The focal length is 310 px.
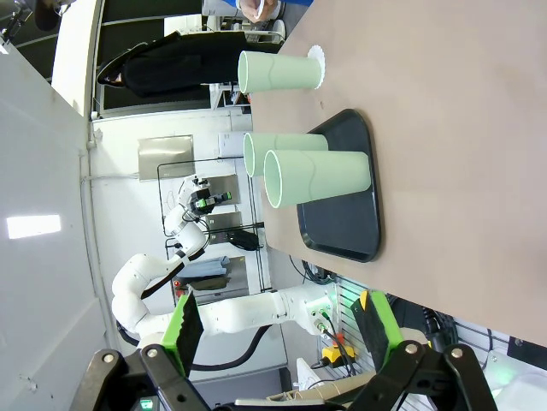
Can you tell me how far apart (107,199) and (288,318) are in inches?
149.61

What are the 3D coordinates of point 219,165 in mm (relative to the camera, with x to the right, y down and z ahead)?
(-794, -693, 4367)

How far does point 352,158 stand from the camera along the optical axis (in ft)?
1.540

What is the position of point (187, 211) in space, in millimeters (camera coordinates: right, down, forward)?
(-314, -11, 1091)

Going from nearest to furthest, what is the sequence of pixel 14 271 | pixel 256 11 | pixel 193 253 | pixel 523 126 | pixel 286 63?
pixel 523 126 → pixel 286 63 → pixel 256 11 → pixel 193 253 → pixel 14 271

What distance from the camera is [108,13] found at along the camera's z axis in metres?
3.529

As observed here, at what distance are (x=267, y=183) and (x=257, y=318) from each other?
570 mm

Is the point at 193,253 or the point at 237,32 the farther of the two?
the point at 237,32

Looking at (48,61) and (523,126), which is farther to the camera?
(48,61)

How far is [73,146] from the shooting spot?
3.266 metres

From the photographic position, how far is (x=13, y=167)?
73.33 inches

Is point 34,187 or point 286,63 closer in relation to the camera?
point 286,63

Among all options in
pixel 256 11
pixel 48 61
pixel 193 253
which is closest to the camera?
pixel 256 11

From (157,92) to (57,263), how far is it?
1963 mm

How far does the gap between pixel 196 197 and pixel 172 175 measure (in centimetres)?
338.8

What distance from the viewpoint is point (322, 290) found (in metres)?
0.986

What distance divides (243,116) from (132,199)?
2028mm

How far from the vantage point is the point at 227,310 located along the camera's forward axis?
2.941 ft

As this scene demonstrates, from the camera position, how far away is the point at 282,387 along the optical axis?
4720 millimetres

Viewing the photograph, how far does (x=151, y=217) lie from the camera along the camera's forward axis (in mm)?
4090

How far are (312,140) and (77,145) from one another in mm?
3974

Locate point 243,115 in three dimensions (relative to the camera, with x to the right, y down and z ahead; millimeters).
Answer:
(-472, -1481, 4481)

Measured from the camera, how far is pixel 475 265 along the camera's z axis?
0.299m
